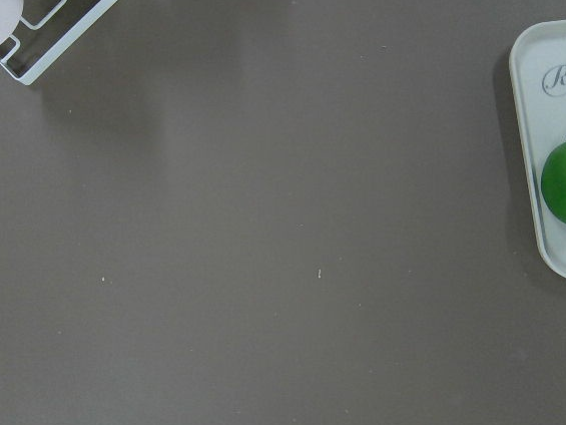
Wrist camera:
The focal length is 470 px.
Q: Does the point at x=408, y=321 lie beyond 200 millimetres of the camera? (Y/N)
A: Y.
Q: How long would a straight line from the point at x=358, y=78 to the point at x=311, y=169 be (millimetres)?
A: Looks like 92 millimetres.
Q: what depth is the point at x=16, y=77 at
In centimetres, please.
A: 42.2 centimetres from the camera.
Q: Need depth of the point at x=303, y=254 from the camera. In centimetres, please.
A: Estimated at 40.3 centimetres.
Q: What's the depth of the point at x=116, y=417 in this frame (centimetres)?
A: I'd say 40.1 centimetres.
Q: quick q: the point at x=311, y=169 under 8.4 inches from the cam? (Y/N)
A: N.
